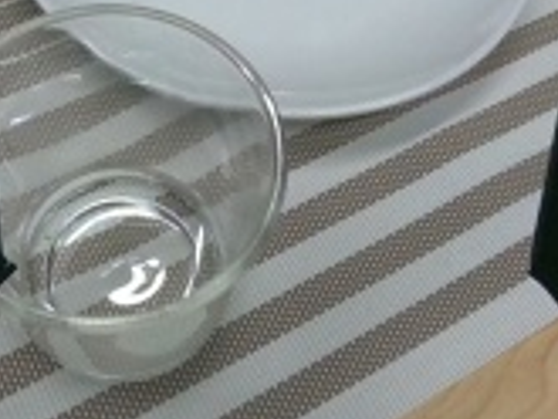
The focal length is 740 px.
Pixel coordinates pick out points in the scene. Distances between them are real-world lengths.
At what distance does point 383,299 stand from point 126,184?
3.48 inches

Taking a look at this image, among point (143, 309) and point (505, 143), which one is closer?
point (143, 309)

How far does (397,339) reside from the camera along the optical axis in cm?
22.8

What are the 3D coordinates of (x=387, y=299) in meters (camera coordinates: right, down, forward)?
(0.033, 0.028, 0.233)

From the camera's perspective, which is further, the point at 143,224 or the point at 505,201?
the point at 505,201

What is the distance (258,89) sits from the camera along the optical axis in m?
0.16

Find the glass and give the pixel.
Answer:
[120, 194]

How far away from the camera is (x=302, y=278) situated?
23.1cm

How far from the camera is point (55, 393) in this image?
0.21 metres

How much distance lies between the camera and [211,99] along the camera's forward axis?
0.17m

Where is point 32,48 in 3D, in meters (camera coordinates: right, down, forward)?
(-0.056, -0.037, 0.162)

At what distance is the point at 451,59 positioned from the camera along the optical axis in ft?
0.83

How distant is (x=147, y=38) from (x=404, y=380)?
4.98 inches

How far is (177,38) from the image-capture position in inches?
6.40

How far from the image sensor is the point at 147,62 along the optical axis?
6.73 inches

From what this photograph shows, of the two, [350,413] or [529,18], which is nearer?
[350,413]

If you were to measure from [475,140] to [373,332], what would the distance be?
8.0cm

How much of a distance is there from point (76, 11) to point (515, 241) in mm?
160
